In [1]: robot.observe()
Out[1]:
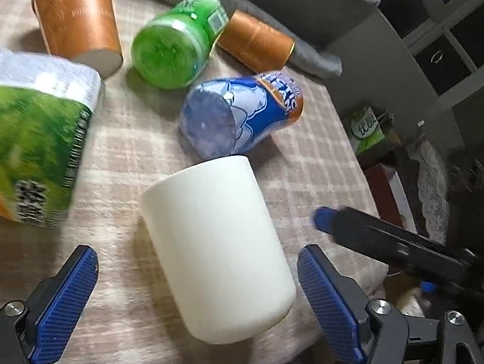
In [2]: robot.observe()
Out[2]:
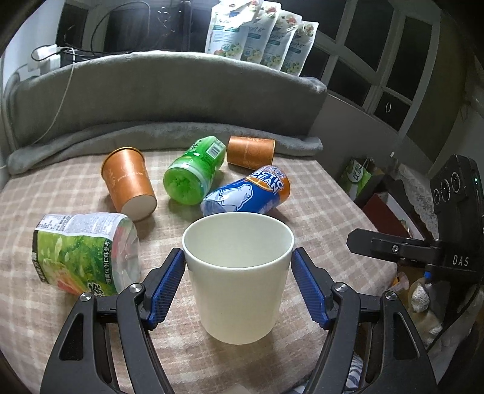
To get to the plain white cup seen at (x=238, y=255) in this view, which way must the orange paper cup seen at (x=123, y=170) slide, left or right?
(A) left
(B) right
B

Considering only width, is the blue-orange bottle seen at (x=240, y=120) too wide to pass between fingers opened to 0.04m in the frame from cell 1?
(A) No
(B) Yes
B

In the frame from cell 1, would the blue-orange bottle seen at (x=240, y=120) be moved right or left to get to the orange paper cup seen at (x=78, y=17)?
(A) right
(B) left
B

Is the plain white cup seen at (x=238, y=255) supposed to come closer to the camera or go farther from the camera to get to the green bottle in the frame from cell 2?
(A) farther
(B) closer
A

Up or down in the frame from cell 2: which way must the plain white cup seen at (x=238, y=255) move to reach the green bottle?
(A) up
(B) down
A

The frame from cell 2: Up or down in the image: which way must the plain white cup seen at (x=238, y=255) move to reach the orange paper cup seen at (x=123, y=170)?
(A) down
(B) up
B

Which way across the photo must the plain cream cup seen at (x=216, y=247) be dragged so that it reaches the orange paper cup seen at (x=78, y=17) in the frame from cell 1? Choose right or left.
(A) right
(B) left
B

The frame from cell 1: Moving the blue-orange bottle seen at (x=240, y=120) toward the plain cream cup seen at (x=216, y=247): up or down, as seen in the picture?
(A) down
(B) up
A

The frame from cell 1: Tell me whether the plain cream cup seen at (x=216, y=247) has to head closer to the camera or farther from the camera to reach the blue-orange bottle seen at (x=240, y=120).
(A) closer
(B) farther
B

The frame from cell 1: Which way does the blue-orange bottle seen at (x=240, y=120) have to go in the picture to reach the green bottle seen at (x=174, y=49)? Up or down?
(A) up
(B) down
A

